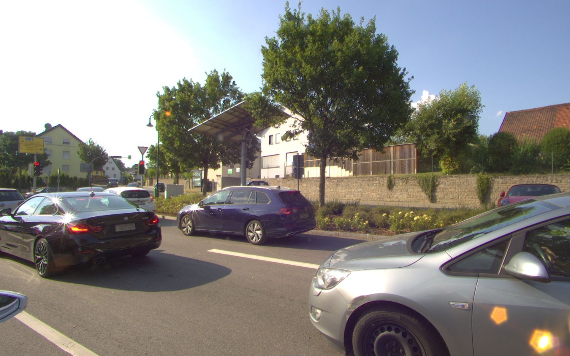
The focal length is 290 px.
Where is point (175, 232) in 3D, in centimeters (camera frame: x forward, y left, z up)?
(957, 361, -154)

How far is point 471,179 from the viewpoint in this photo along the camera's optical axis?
1915cm

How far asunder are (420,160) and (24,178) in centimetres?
5618

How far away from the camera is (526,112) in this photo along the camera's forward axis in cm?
3577

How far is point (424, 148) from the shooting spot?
73.8 ft

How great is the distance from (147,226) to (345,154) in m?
8.92

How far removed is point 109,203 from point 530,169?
73.3 feet

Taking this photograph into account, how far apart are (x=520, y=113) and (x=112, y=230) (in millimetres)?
45828

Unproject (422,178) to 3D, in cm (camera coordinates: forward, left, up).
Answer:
(2155, -1009, 38)

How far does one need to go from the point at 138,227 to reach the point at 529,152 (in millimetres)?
21911

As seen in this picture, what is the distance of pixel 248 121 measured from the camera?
15.0 m

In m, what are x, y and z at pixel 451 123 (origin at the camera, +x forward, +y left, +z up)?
(21.41, -12.23, 4.25)

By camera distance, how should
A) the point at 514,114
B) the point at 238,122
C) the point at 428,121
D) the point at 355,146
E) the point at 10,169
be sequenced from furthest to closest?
the point at 10,169, the point at 514,114, the point at 428,121, the point at 238,122, the point at 355,146

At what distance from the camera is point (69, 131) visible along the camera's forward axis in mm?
60200

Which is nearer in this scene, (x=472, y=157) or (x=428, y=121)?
(x=428, y=121)

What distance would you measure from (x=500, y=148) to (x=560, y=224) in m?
21.3

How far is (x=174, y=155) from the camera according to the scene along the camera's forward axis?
17.6 m

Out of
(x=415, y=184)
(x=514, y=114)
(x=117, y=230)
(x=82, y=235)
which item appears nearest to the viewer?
(x=82, y=235)

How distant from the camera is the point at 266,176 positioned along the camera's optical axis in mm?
43539

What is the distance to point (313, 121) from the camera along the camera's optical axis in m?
12.2

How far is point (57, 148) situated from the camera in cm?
5879

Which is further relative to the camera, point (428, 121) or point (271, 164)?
point (271, 164)

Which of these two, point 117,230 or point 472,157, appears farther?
point 472,157
